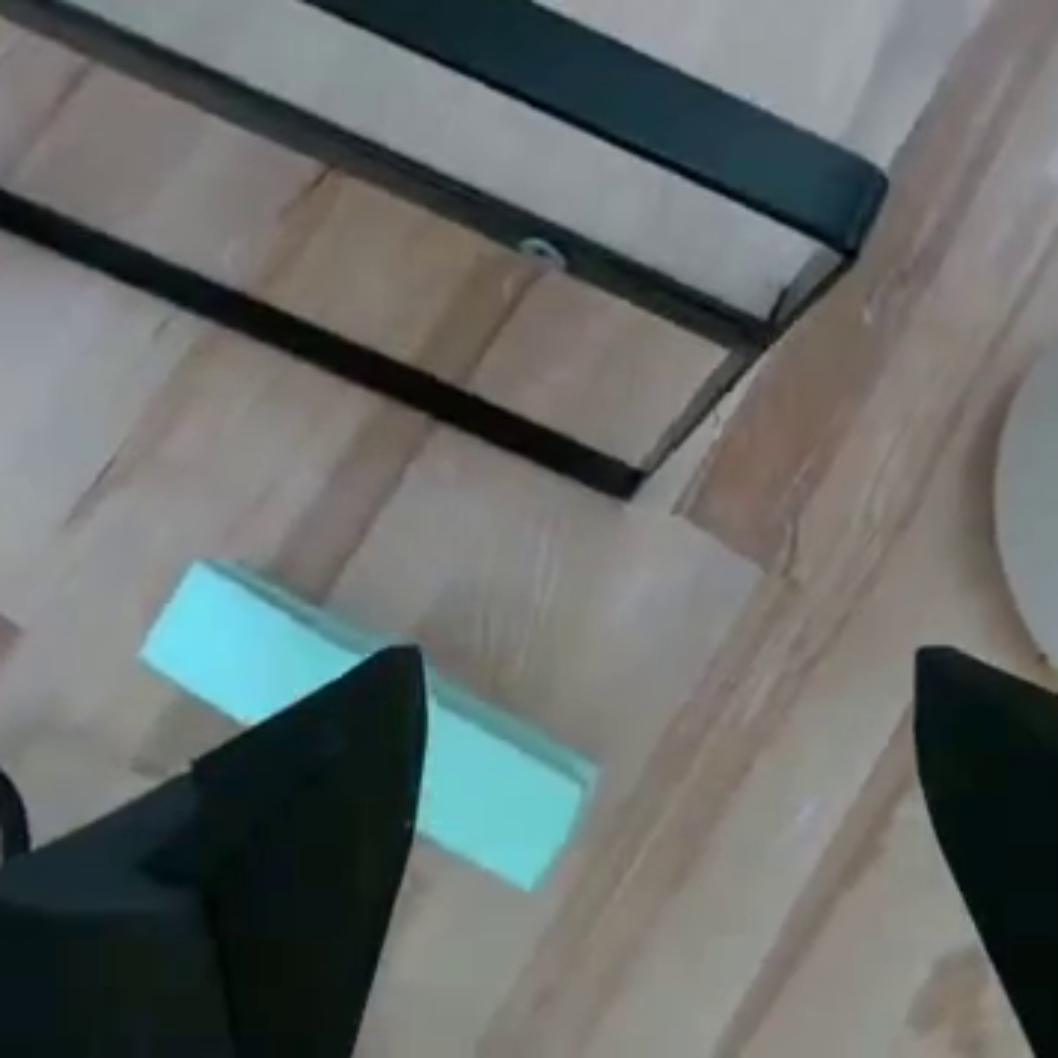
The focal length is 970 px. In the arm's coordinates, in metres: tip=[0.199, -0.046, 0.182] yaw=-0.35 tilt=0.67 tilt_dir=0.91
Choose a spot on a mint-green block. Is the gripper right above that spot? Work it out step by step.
Mint-green block: pixel (497, 792)
Spot straight below the gripper: (513, 753)
Gap right in the picture ≈ -0.003 m
Gap up in the picture ≈ -0.009 m
Picture right, in the arm's axes = (cos(yaw), sin(yaw)) = (cos(-0.35), sin(-0.35)) = (0.939, -0.343)
Picture up, in the arm's axes = (-sin(yaw), cos(yaw)) = (0.343, 0.939)
Move = gap right * picture right + gap up * picture up = -0.003 * (0.939, -0.343) + (-0.009) * (0.343, 0.939) = (-0.006, -0.007) m
Goal = tip + move = (0.199, -0.046) + (-0.006, -0.007) = (0.193, -0.053) m
Distance to move = sqrt((-0.006)^2 + (-0.007)^2) = 0.009 m
Lined up (within 0.02 m)? 0.009 < 0.02, so yes
